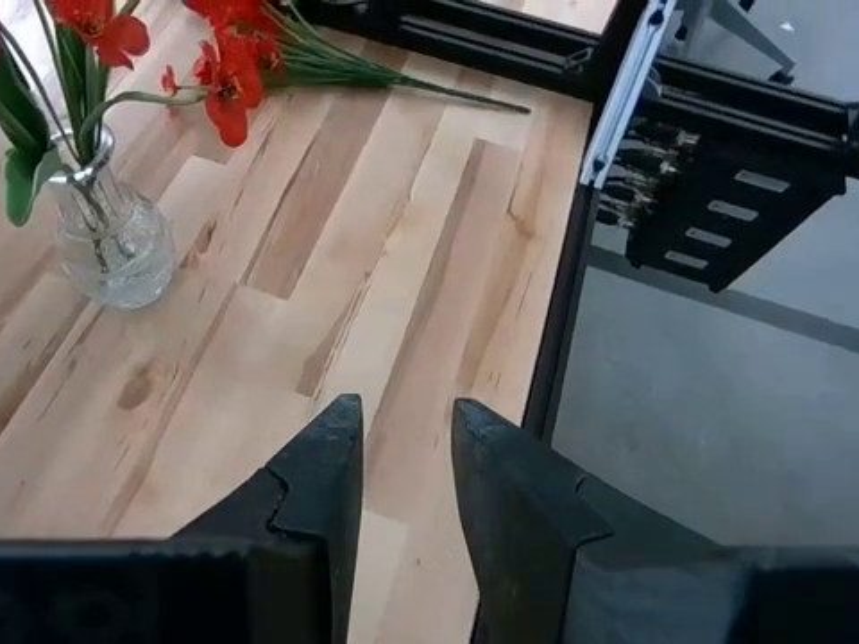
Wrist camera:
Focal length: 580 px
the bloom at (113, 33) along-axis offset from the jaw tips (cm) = 14.9
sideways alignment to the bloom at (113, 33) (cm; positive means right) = -10.6
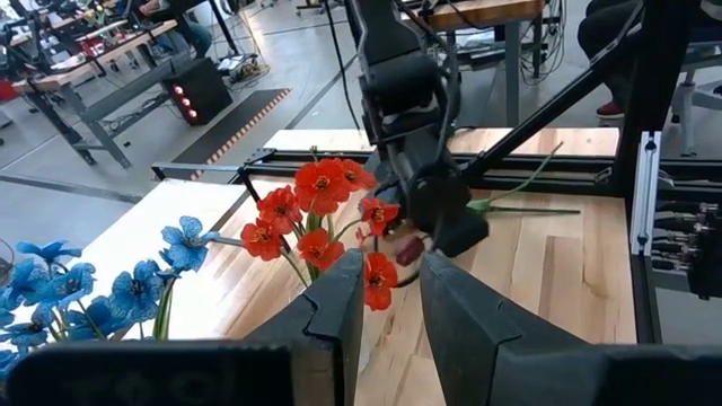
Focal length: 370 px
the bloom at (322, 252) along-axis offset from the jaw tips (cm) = 14.5
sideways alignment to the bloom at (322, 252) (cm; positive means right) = -4.1
